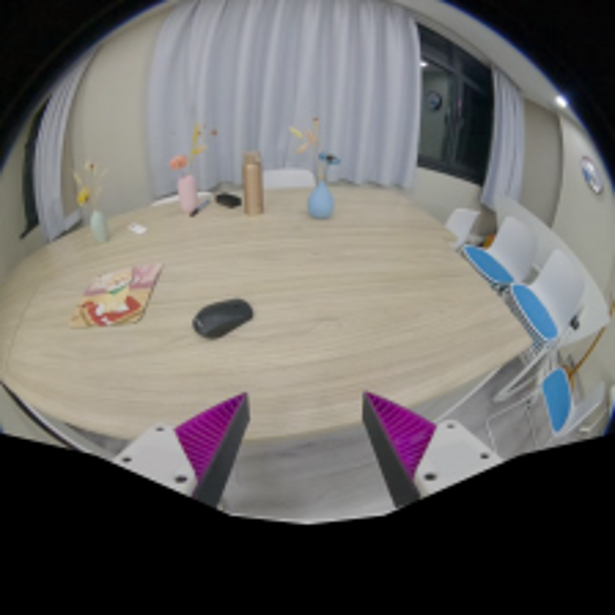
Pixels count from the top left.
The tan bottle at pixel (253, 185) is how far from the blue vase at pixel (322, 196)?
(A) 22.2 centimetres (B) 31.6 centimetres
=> (A) 22.2 centimetres
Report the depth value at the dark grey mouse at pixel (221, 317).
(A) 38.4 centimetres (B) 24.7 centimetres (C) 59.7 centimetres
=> (A) 38.4 centimetres
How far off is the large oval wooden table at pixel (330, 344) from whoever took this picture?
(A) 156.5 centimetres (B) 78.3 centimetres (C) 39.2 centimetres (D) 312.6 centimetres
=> (C) 39.2 centimetres
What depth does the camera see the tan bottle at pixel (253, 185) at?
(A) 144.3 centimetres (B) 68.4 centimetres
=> (B) 68.4 centimetres
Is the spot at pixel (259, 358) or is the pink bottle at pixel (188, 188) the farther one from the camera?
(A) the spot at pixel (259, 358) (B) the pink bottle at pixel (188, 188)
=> (B) the pink bottle at pixel (188, 188)
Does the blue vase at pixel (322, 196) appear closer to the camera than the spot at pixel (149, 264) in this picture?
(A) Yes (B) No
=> (B) No
